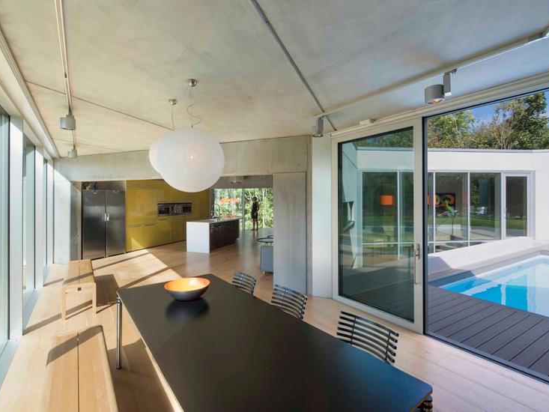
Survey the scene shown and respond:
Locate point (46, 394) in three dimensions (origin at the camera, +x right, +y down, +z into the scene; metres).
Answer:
(-1.30, 1.07, 1.52)

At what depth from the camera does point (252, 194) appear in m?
14.4

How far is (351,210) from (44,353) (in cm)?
417

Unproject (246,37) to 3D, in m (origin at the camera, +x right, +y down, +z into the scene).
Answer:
(-0.18, -1.09, 1.76)

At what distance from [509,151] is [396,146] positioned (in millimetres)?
6923

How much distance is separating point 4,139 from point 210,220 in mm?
6462

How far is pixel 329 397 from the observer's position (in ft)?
3.61

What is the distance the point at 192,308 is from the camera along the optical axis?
6.85ft

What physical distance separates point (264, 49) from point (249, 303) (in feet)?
6.24

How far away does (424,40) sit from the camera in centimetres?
181

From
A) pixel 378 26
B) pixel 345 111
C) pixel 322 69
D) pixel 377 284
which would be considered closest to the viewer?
pixel 378 26

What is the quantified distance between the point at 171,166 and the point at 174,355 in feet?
3.60

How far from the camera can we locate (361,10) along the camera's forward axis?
1.50m

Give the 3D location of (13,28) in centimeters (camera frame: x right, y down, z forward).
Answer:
(-159, -109, 163)

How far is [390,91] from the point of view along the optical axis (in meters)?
2.56

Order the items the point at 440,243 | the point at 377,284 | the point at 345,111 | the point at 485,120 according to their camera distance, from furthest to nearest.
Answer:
the point at 485,120, the point at 440,243, the point at 377,284, the point at 345,111

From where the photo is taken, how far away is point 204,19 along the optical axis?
1.58 m

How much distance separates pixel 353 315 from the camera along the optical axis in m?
1.86

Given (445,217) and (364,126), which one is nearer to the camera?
(364,126)

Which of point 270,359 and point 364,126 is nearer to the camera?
point 270,359

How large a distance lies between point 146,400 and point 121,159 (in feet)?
17.2

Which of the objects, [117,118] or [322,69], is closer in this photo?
[322,69]

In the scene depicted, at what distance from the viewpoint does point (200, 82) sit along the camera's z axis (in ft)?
8.04
